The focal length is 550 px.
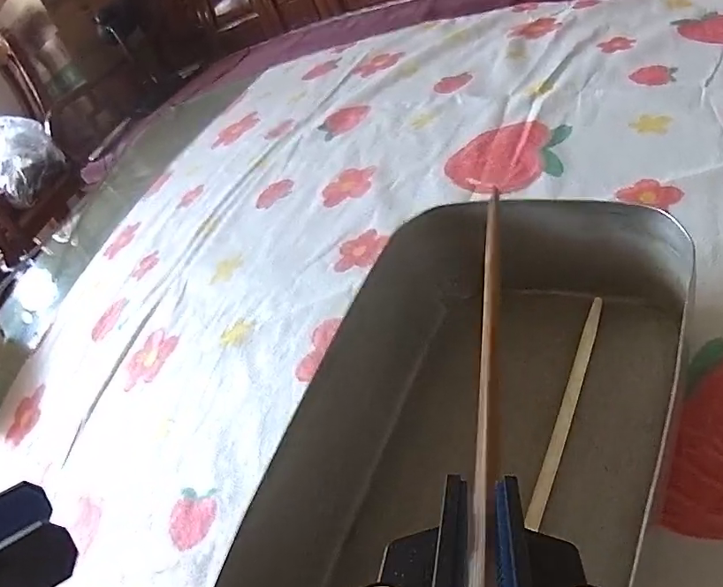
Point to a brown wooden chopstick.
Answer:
(488, 347)

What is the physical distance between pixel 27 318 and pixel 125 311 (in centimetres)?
26.5

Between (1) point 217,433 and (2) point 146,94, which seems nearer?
(1) point 217,433

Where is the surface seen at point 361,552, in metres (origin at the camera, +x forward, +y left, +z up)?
(0.194, 0.003, -0.099)

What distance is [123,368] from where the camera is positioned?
1.228 ft

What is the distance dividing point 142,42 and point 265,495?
183.5 cm

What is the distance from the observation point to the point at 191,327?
1.179 ft

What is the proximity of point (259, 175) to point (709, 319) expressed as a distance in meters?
0.39

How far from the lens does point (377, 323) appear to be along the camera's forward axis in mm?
218

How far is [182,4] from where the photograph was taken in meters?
1.61

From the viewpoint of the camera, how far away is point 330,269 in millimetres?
326

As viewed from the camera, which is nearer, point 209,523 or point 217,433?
point 209,523

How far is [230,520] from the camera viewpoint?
0.773 ft

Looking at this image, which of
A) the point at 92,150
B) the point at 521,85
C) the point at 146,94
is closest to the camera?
the point at 521,85

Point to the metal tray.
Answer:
[667,402]

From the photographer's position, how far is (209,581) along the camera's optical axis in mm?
218

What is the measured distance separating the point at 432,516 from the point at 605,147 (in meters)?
0.23

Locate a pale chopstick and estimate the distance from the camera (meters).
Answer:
(569, 402), 0.194 meters

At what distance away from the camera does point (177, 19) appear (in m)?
1.66

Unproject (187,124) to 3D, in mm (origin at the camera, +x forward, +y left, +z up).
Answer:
(754, 264, 251)
